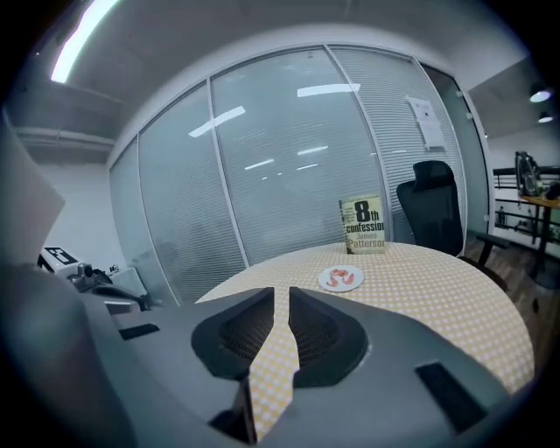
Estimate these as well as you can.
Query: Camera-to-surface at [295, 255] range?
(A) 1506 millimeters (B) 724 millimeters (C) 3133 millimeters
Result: (B)
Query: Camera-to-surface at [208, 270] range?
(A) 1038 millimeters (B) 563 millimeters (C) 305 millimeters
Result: (A)
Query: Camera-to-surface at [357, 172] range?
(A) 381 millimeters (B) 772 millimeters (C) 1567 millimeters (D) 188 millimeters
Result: (B)
